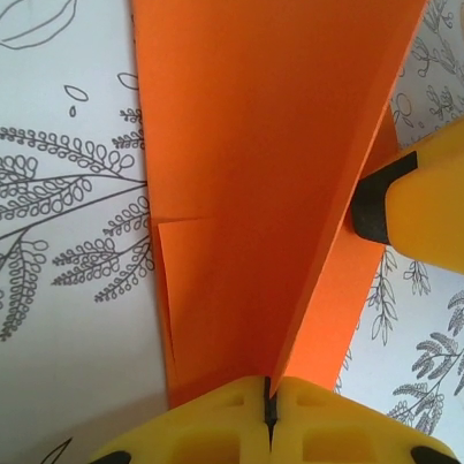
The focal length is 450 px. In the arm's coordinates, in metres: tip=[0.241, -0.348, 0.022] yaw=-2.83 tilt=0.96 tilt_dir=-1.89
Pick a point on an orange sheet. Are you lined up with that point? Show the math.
Orange sheet: pixel (272, 55)
Where the gripper would land, going straight down: (247, 396)
Offset right in the image: about -0.011 m, ignoring height (the point only appears right of the landing spot because of the viewpoint)
Offset up in the image: about 0.069 m
Image right, in the arm's axes = (cos(yaw), sin(yaw)) = (cos(-2.83), sin(-2.83)) = (-0.952, -0.307)
Image up, in the arm's axes = (-sin(yaw), cos(yaw)) = (0.307, -0.952)
Move = offset right * image right + offset up * image up = -0.011 * (-0.952, -0.307) + 0.069 * (0.307, -0.952) = (0.032, -0.062) m
New position = tip + move = (0.241, -0.348) + (0.032, -0.062) = (0.273, -0.410) m
Length of the move = sqrt(0.032^2 + (-0.062)^2) = 0.070 m
Lined up (within 0.02 m)? 0.070 >= 0.02, so no
